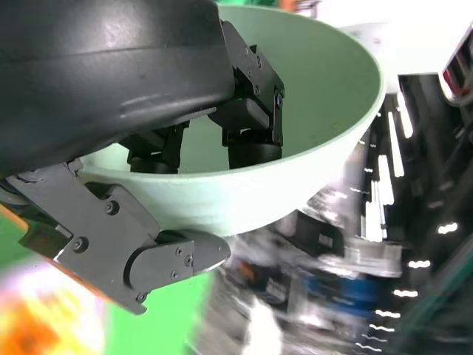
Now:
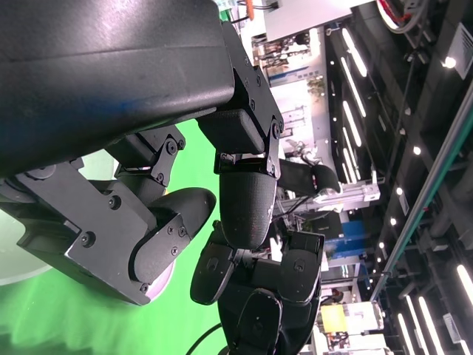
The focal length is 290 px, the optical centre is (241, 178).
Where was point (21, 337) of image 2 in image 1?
out of view
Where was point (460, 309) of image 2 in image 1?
out of view
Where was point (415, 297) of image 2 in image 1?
out of view
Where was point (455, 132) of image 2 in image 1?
out of view
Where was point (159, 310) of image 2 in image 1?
out of view
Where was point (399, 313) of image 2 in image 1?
out of view
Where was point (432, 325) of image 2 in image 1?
out of view
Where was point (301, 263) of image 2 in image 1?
out of view
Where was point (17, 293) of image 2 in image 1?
out of view
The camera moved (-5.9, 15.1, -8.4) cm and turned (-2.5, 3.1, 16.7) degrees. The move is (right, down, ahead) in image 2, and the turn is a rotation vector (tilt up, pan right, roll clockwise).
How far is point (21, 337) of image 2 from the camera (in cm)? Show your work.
In image 1: out of view, so can't triangulate
Depth ≈ 23.5 cm
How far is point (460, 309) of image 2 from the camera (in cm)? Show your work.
In image 1: out of view, so can't triangulate
Depth ≈ 394.4 cm
